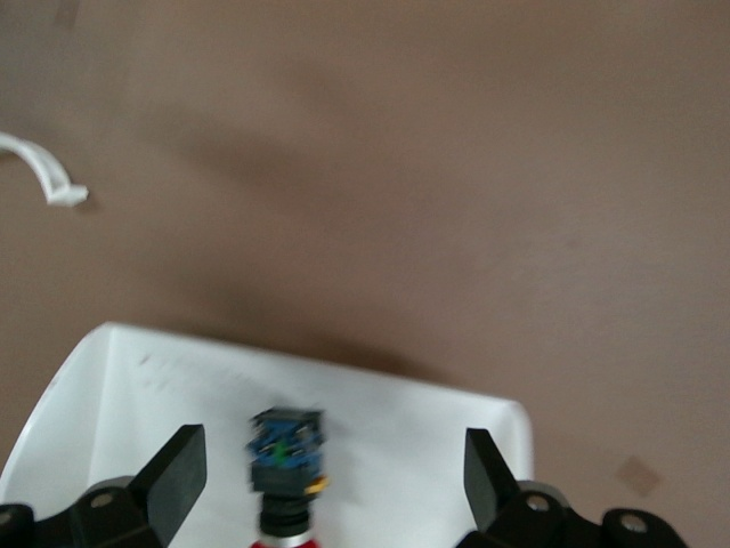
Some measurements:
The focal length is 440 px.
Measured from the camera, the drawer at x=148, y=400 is 278 millimetres away.
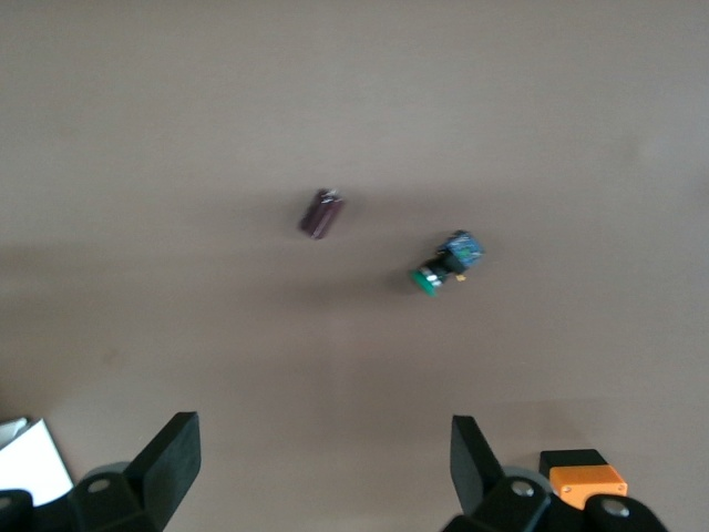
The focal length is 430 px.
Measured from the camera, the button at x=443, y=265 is 480 millimetres away.
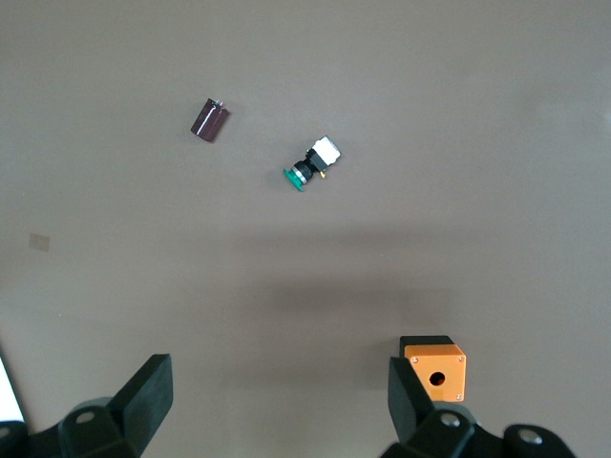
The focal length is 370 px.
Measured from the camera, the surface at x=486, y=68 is 501 millimetres away.
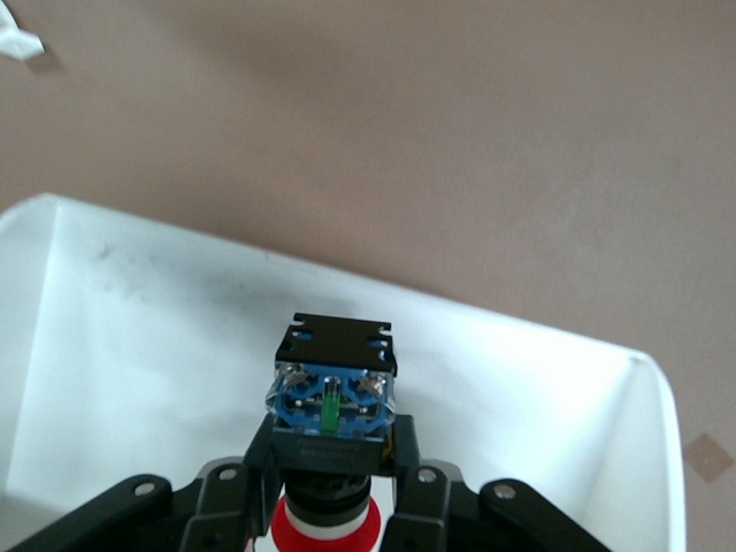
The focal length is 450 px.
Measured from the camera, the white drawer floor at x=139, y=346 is 204 millimetres away.
